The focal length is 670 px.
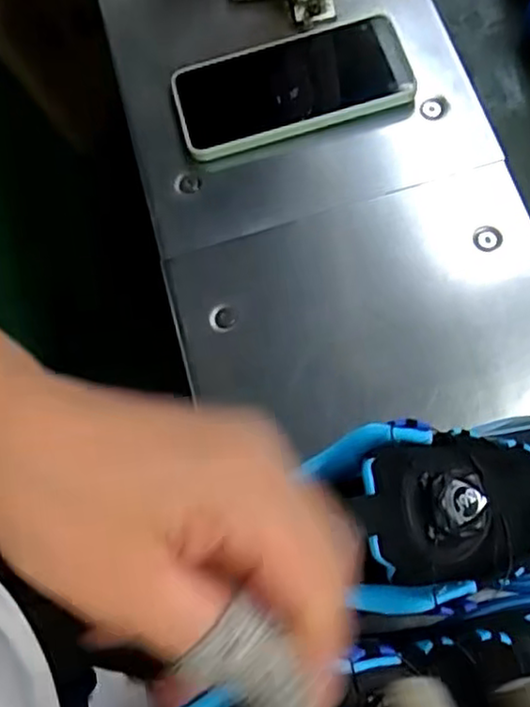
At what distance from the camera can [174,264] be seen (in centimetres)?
45.2

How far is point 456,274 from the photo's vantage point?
0.419 meters

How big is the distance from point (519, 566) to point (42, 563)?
0.635 feet

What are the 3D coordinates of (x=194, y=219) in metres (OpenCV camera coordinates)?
(-0.046, -0.089, 0.466)

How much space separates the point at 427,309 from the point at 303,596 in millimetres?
266

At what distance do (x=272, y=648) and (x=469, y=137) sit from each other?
15.13 inches

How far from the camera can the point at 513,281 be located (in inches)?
16.10

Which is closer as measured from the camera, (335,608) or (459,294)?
(335,608)

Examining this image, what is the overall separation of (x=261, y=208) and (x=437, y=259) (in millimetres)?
123

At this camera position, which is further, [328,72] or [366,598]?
[328,72]

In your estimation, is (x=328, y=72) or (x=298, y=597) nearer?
(x=298, y=597)

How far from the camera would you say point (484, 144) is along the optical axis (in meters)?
0.450

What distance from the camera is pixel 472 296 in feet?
1.354

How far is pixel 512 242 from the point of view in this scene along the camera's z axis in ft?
1.379

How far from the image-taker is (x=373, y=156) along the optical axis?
46.1 cm

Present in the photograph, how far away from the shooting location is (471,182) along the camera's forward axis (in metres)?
0.441

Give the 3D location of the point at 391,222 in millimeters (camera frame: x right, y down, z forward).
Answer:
(83, -85, 439)

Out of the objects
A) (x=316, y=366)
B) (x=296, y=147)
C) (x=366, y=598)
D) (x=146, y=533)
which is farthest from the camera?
(x=296, y=147)

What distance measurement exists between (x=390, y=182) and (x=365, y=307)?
9.3 cm

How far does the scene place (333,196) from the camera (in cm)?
45.3

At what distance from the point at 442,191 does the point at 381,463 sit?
24.4 centimetres

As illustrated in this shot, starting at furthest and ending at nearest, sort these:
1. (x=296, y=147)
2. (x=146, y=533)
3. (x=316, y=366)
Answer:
(x=296, y=147) → (x=316, y=366) → (x=146, y=533)

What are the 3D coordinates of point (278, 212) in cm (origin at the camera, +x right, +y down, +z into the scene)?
(1.0, -9.2, 45.5)
